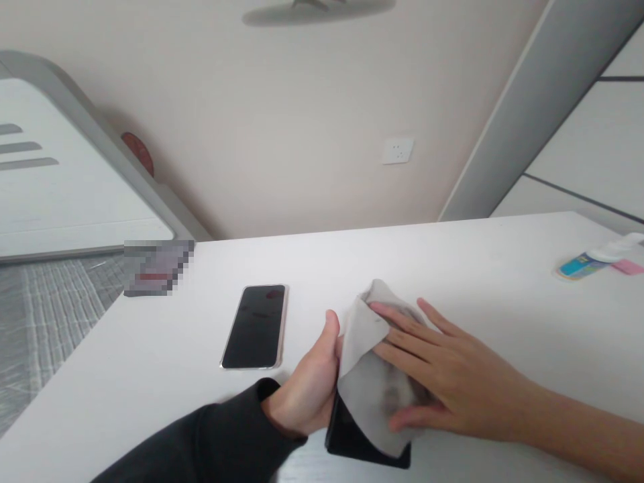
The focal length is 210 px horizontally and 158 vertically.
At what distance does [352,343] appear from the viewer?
202mm

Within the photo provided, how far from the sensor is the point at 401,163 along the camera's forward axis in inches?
29.23

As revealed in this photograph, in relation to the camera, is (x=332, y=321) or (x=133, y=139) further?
(x=133, y=139)

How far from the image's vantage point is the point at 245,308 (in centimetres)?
31.4

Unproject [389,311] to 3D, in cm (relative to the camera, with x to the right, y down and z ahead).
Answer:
(7.2, 10.0, 22.7)

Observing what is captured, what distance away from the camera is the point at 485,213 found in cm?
75.0

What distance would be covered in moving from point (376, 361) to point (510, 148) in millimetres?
790

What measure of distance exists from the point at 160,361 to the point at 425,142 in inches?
36.36

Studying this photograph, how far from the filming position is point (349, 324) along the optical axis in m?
0.216

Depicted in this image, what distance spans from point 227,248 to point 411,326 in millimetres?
392

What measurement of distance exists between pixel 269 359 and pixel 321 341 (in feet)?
0.328

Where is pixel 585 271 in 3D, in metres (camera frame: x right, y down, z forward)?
(0.359, 0.055, 0.297)

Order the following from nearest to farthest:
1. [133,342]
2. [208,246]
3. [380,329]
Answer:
[380,329], [133,342], [208,246]

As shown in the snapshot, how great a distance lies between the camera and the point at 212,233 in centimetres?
85.0

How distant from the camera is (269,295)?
0.328 m

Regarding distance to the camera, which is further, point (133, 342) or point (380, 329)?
point (133, 342)

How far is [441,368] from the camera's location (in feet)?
0.603

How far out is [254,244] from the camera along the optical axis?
1.470 ft

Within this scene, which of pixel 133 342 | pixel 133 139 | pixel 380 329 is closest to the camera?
pixel 380 329

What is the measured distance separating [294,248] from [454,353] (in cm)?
32.1

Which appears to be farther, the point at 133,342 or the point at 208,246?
the point at 208,246

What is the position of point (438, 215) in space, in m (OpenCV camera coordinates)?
(0.482, -0.140, 0.899)

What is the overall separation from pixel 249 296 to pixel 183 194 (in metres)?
0.623
